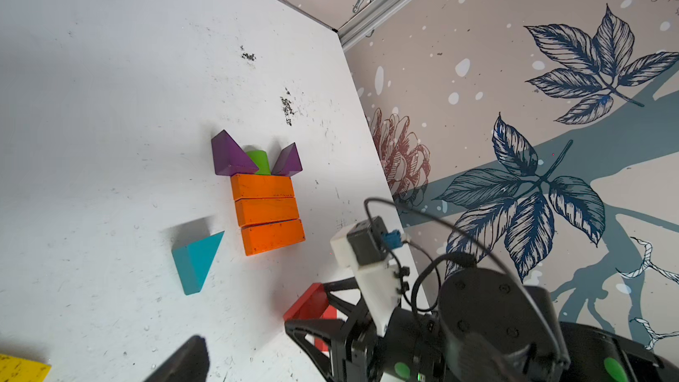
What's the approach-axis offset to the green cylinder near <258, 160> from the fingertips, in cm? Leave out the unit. 27.6
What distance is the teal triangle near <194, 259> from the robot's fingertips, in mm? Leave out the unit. 196
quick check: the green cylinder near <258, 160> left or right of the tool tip left
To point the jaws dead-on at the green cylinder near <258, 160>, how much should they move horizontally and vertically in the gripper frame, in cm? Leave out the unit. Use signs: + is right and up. -9.7, -4.6
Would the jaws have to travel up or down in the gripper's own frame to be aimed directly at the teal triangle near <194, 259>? down
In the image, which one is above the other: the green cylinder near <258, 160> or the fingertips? the green cylinder near <258, 160>
